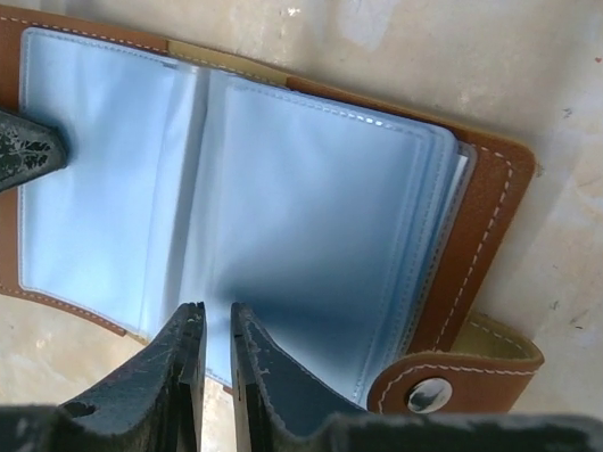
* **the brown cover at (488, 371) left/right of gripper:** right
